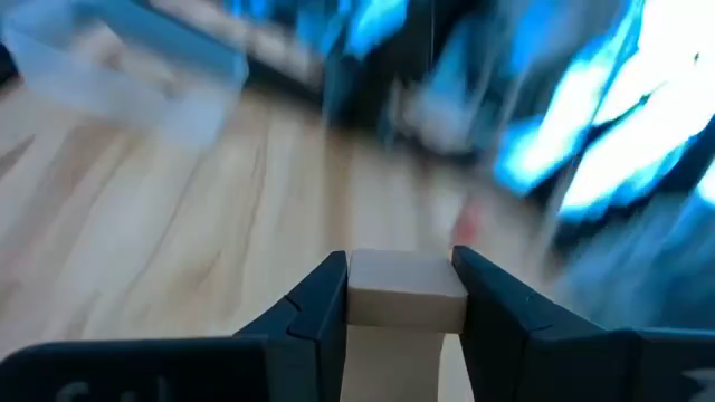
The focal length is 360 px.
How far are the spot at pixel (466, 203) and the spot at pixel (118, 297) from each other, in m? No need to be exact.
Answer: ~0.46 metres.
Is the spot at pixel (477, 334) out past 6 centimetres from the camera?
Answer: Yes.
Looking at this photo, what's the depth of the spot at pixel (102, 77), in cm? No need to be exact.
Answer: ~37 centimetres.
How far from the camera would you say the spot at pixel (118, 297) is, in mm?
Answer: ~268 millimetres.
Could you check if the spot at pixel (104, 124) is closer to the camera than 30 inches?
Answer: Yes.
